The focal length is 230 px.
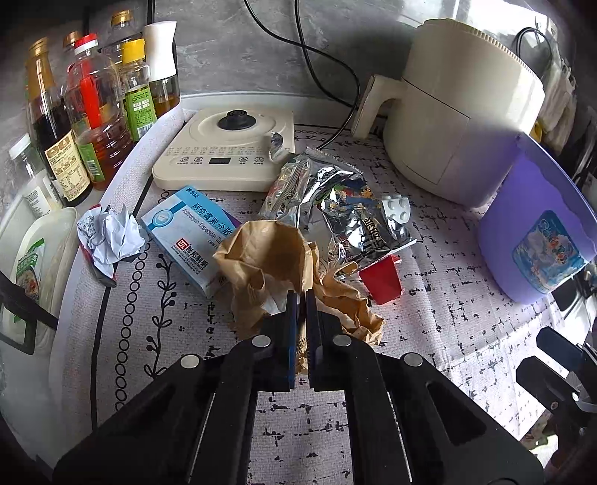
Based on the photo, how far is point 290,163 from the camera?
22.0cm

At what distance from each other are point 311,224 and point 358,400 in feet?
0.486

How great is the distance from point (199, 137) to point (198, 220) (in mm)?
157

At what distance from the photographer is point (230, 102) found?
0.351 m

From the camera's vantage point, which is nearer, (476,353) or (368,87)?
(476,353)

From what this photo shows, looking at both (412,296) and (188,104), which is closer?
(412,296)

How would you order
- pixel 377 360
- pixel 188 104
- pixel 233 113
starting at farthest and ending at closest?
pixel 188 104 → pixel 233 113 → pixel 377 360

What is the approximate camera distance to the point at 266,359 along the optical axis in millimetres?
73

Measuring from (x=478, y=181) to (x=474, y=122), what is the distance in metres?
0.095

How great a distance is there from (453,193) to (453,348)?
0.218 meters

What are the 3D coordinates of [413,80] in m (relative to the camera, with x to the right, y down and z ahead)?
(0.160, -0.219, 0.231)

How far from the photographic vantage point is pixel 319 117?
38.4cm

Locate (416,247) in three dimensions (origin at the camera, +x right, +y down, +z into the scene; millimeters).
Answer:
(130, 10, 229)

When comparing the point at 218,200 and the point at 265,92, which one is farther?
the point at 265,92

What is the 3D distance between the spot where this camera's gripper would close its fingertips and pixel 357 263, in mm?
67

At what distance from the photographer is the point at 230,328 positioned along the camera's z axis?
157 millimetres

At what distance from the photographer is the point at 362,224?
18.3 cm

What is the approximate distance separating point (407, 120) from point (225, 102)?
30.9 cm

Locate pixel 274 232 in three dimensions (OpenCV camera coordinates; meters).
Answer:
(-0.015, -0.004, 0.149)

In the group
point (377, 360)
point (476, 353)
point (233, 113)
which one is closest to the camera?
point (377, 360)

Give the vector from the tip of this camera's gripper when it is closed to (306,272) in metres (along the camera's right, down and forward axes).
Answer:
(0.005, -0.015, 0.001)

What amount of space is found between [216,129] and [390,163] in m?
0.271

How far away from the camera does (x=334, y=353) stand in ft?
0.244

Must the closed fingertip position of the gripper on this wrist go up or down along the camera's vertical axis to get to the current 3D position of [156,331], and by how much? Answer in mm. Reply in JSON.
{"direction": "down", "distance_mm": 37}

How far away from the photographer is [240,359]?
6.7 cm

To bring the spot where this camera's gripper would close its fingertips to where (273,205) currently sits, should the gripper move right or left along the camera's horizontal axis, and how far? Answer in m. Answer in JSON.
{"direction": "left", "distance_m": 0.023}

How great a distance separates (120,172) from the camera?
199 millimetres
